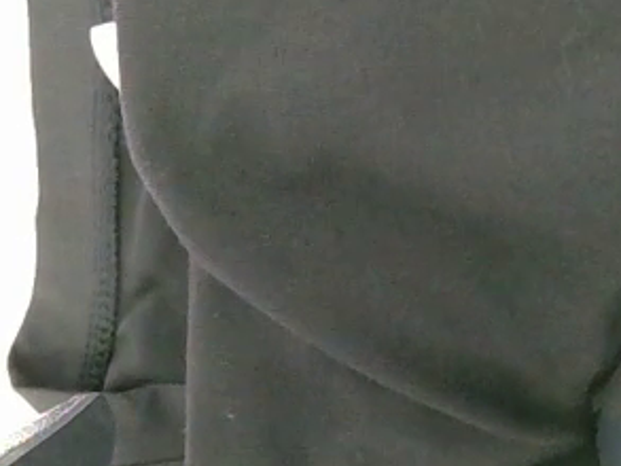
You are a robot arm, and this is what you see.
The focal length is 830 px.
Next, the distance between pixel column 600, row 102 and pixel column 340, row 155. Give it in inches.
1.5

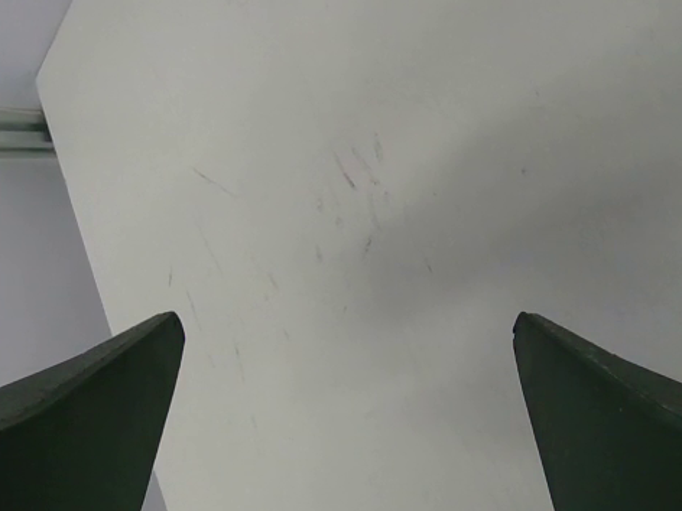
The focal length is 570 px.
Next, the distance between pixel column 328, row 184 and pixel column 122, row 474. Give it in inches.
6.1

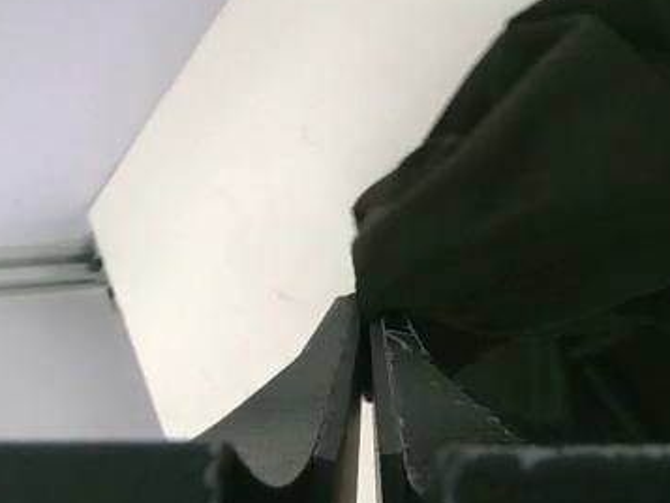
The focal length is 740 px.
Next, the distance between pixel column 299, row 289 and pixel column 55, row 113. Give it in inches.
8.1

